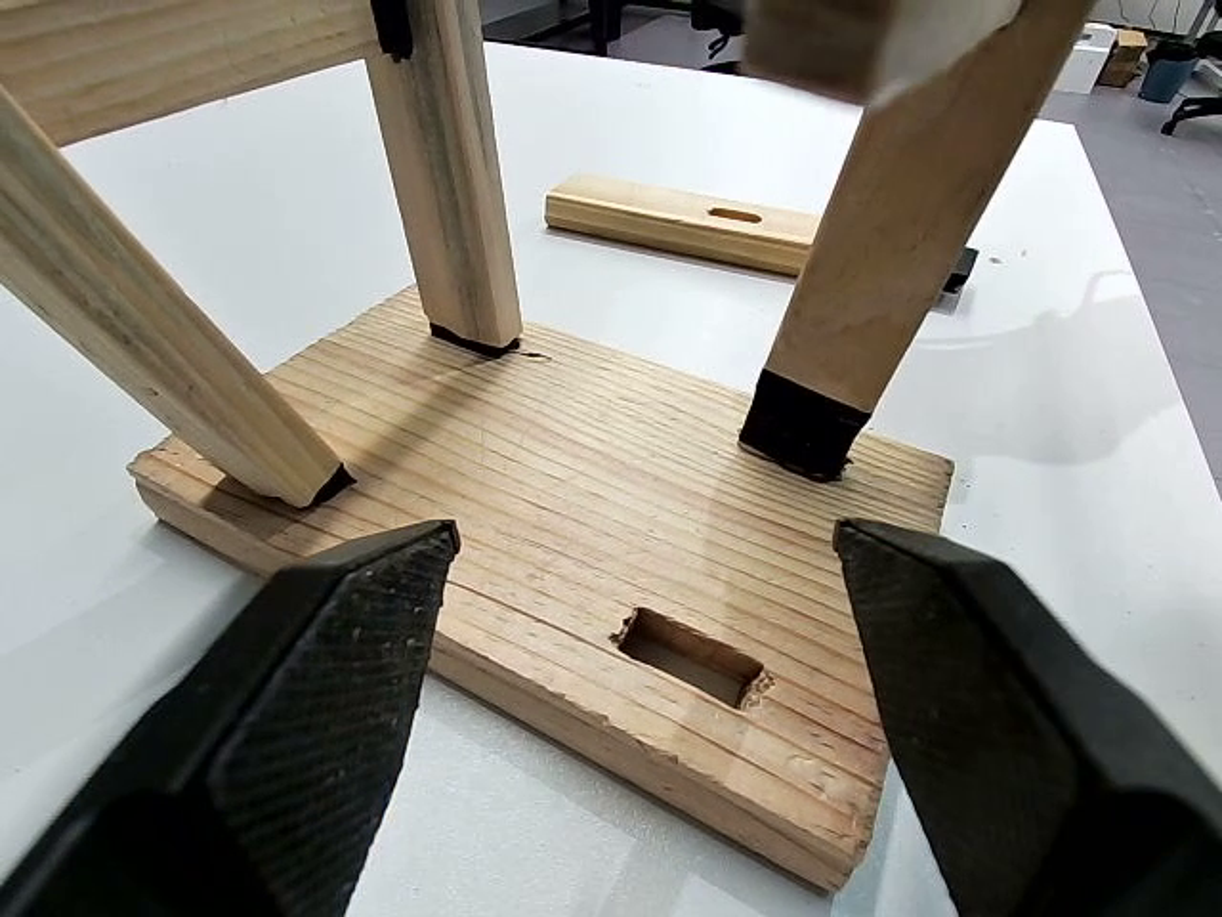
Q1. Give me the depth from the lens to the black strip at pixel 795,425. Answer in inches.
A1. Approximately 7.7 in.

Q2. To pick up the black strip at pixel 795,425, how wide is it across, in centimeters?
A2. Approximately 3.5 cm.

